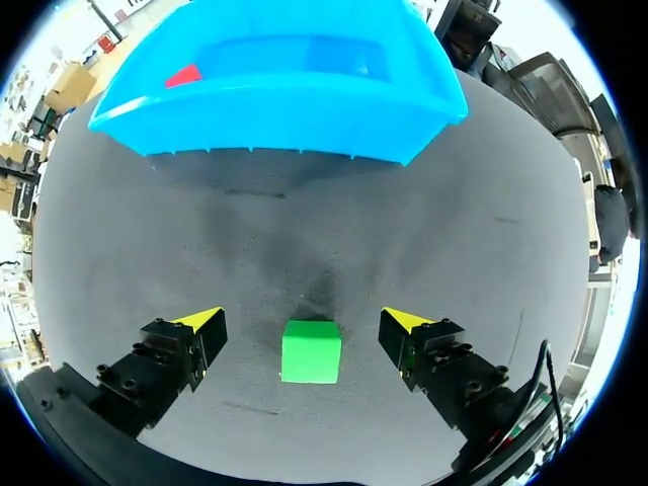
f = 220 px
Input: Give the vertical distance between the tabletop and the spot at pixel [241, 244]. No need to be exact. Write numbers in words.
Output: Zero inches
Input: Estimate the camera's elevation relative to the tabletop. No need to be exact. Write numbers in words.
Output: Five inches
